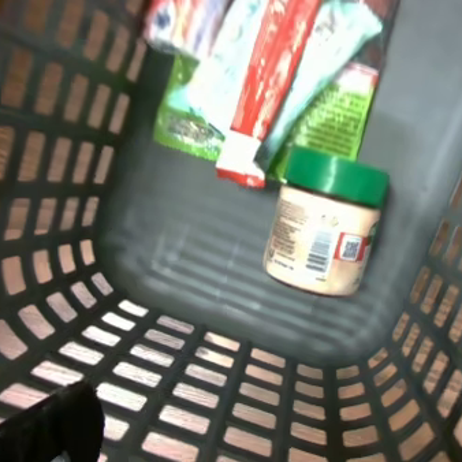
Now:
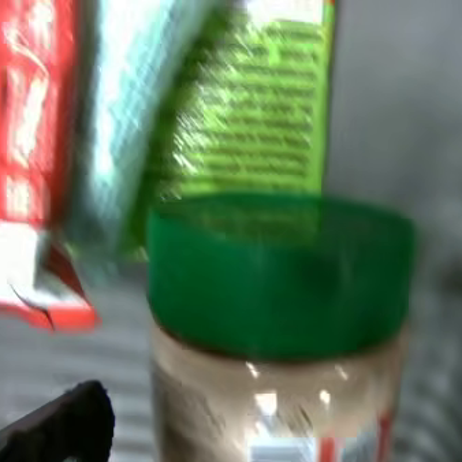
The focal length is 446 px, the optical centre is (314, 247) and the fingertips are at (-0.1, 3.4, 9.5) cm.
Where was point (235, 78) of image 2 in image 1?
[330, 109]
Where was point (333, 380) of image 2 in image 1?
[350, 210]
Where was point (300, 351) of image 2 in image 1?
[340, 195]
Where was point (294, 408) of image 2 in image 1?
[334, 217]
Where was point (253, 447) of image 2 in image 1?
[316, 230]
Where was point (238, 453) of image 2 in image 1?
[311, 231]
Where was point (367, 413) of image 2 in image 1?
[359, 229]
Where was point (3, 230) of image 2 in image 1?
[248, 139]
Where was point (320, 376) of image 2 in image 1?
[345, 207]
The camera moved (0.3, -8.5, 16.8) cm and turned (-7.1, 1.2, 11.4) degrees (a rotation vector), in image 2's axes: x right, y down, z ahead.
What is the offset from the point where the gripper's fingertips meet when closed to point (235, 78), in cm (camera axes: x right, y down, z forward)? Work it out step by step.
Match in image 1: (330, 109)
Lens distortion: small
With the camera's turn undone = (330, 109) rotated by (7.1, -1.2, -11.4) degrees = (287, 47)
Parallax in x = 287 - 235 = 52 px
Pixels from centre = 287 - 314 = -27 px
Depth = (focal length × move right - pixels from centre × move ahead) / parallax = (446 × 0.3 - (-27) × 16.8) / 52 = (133.8 - (-453.6)) / 52 = 587.4 / 52 = 11.3 cm
Right of the camera = (x - centre x) × depth / focal length = (235 - 314) × 11.3 / 446 = -2.0 cm
Down from the camera = (y - centre y) × depth / focal length = (78 - 247) × 11.3 / 446 = -4.3 cm
From the fingertips = (right, down, depth) - fingertips = (-2.0, -4.3, 11.3) - (-0.1, 3.4, 9.5) = (-1.9, -7.7, 1.8) cm
Between the fingers? no
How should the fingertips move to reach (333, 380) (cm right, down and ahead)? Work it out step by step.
Match in image 1: (350, 210)
Lens distortion: small
With the camera's turn undone = (350, 210) rotated by (7.1, -1.2, -11.4) degrees = (328, 148)
Parallax in y = 148 - 380 = -232 px
Pixels from centre = 148 - 247 = -99 px
Depth = (focal length × move down - pixels from centre × move ahead) / parallax = (446 × (-8.5) - (-99) × 16.8) / (-232) = (-3791 - (-1663.2)) / (-232) = -2127.8 / (-232) = 9.2 cm
Right of the camera = (x - centre x) × depth / focal length = (333 - 314) × 9.2 / 446 = 0.4 cm
Down from the camera = (y - centre y) × depth / focal length = (380 - 247) × 9.2 / 446 = 2.7 cm
From the fingertips = (right, down, depth) - fingertips = (0.4, 2.7, 9.2) - (-0.1, 3.4, 9.5) = (0.5, -0.7, -0.3) cm
Between the fingers? yes
